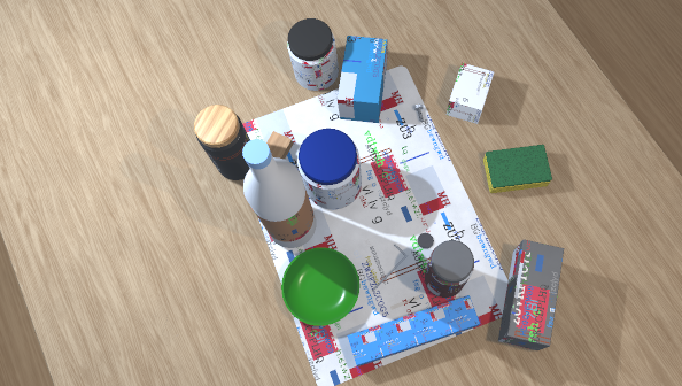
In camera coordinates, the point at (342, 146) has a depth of 90 cm.
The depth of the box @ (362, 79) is 99 cm.
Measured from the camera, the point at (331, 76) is 104 cm away.
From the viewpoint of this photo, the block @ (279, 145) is 102 cm away.
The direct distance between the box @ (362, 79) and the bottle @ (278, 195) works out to 29 cm.
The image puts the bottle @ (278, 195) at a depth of 79 cm.
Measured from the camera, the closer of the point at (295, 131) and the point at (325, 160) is the point at (325, 160).
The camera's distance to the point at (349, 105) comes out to 99 cm.
